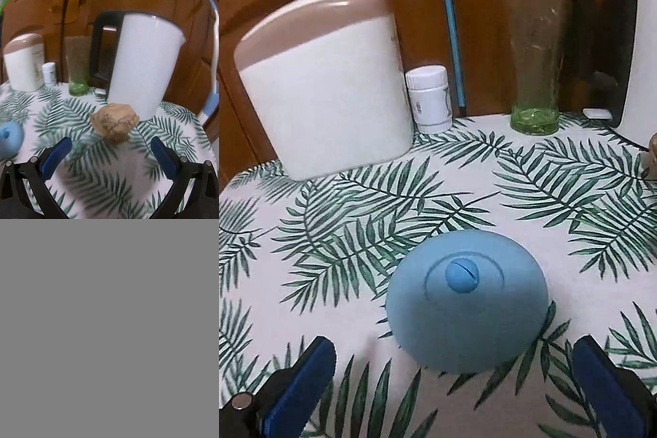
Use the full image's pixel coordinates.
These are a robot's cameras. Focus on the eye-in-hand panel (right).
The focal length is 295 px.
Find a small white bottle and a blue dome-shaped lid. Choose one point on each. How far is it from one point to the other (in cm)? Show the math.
Small white bottle: at (429, 98), depth ≈ 27.4 cm
Blue dome-shaped lid: at (467, 301), depth ≈ 15.4 cm
Offset across the image ≈ 19.1 cm
Depth offset = 27.4 − 15.4 = 12.0 cm
Total distance = √(offset across the image² + depth offset²) = √(19.1² + 12.0²) = 22.6 cm
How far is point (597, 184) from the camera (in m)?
0.220
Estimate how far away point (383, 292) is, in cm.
17.8
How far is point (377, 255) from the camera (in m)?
0.199
